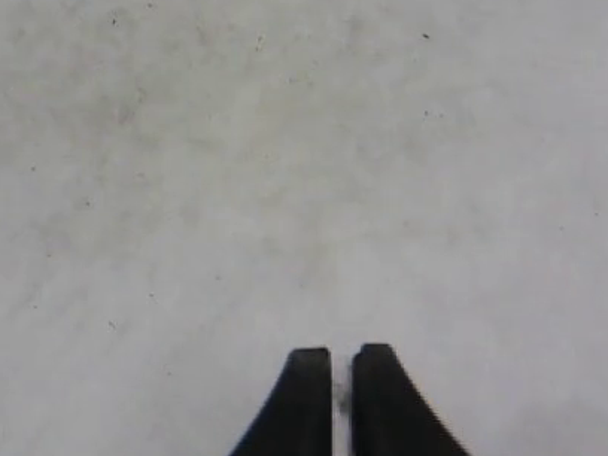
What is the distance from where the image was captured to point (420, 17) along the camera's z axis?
285 mm

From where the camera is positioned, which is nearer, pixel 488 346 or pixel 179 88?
pixel 488 346

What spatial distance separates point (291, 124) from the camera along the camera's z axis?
0.883 ft

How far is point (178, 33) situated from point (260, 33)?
0.038 meters

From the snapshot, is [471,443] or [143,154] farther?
[143,154]

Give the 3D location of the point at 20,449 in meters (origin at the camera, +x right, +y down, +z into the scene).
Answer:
(-0.082, 0.064, 0.220)

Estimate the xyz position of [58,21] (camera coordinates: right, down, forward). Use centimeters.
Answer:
(-11.2, -9.5, 34.0)

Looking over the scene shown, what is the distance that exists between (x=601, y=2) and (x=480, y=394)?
0.159 metres

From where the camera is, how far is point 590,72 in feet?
0.814

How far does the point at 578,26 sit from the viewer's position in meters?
0.262

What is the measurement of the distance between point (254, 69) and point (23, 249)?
110 mm

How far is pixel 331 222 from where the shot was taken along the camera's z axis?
23.9cm

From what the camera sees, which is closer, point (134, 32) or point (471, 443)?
point (471, 443)

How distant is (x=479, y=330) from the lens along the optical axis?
0.673ft

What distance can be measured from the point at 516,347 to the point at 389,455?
0.114 m

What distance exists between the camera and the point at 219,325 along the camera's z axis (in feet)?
0.745

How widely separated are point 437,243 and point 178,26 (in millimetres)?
164

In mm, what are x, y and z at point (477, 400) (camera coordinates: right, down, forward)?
(46, 46, 194)

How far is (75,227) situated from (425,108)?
0.431ft

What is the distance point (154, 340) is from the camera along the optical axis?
230mm

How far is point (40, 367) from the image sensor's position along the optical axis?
0.234 metres
